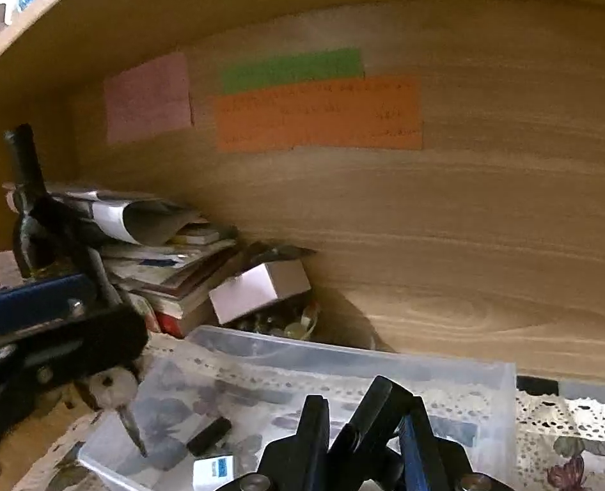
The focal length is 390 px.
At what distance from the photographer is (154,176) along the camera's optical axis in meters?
0.46

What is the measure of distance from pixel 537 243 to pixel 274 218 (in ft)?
0.83

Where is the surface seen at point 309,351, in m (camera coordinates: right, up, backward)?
(0.004, -0.080, -0.294)

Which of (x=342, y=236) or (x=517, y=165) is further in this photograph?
(x=342, y=236)

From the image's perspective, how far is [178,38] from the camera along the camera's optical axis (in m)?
0.34

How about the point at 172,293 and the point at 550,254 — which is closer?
the point at 550,254

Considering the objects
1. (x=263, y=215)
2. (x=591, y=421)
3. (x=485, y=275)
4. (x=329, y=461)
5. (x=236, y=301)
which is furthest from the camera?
(x=263, y=215)

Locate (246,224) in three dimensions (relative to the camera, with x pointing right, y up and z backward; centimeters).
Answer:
(-6.0, 2.3, -42.2)

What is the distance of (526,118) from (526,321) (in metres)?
0.19

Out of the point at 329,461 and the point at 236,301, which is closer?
the point at 329,461

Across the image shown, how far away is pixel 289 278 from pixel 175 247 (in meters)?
0.12

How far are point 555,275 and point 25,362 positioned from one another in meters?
0.36

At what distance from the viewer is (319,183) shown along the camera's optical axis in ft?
1.21

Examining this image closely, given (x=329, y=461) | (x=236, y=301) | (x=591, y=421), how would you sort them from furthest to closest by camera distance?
(x=236, y=301), (x=591, y=421), (x=329, y=461)

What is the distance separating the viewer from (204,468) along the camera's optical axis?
0.734ft

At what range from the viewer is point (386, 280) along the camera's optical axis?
37.3 cm

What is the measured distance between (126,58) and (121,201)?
0.17 metres

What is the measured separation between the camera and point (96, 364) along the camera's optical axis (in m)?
0.10

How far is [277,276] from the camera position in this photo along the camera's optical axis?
356mm

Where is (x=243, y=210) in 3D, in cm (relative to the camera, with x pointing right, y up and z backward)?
(-6.2, 3.8, -41.7)

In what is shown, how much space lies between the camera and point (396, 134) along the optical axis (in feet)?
1.04

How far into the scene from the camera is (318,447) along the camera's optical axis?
0.09 metres

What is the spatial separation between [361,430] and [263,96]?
0.33 meters
